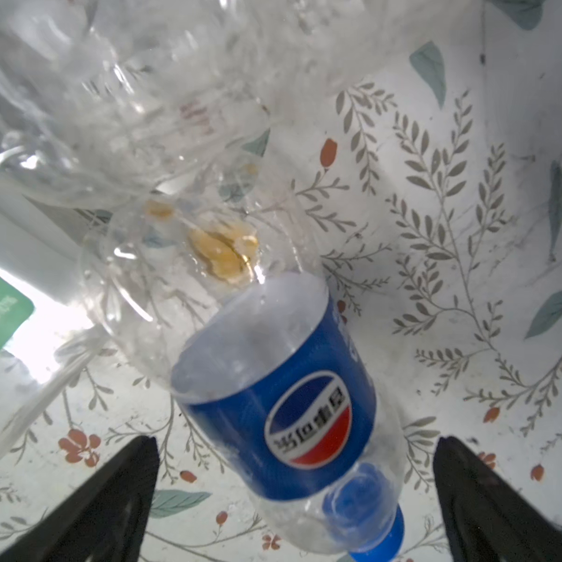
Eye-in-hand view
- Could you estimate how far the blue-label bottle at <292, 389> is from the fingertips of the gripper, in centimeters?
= 2.6
